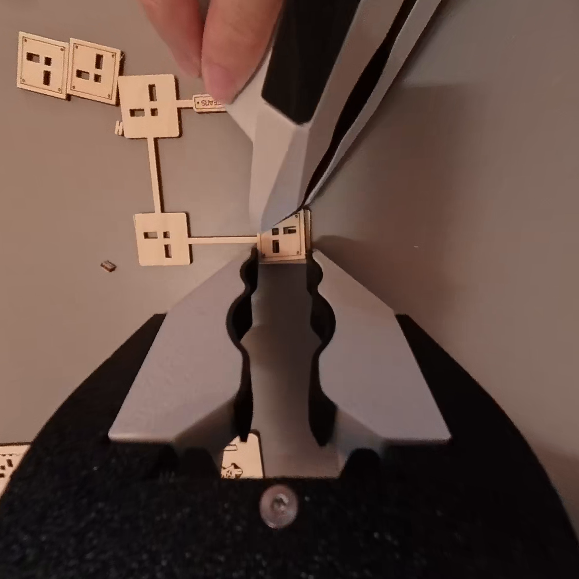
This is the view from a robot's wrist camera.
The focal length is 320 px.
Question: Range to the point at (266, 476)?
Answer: 187 mm

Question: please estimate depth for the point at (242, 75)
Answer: 93 mm

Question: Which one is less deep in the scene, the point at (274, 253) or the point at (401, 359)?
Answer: The point at (401, 359)

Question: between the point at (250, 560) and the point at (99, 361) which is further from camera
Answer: The point at (99, 361)

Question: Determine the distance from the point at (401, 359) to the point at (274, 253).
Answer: 89 mm

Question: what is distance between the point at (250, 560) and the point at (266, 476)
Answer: 159 mm

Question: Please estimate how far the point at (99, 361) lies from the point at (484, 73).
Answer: 231 mm

